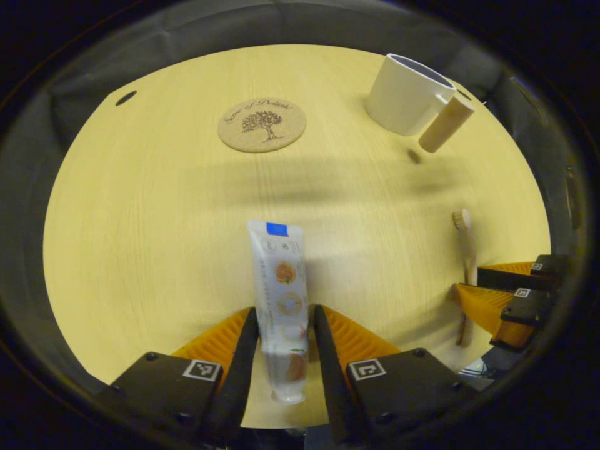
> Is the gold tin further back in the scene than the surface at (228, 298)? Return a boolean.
Not in view.
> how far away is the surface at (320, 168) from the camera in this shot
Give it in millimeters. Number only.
180
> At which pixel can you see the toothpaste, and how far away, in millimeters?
(280, 293), 122 mm
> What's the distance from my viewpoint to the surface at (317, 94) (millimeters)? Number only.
211
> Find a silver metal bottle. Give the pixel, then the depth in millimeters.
No silver metal bottle in this image.
